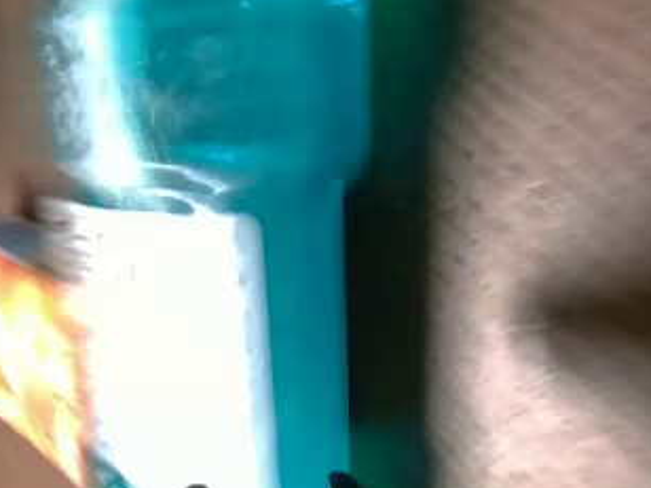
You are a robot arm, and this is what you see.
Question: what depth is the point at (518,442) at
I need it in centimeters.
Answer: 11 cm.

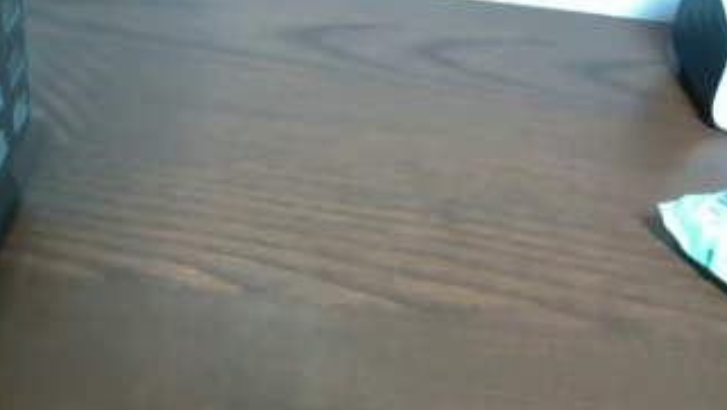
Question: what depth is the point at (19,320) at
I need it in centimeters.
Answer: 28 cm.

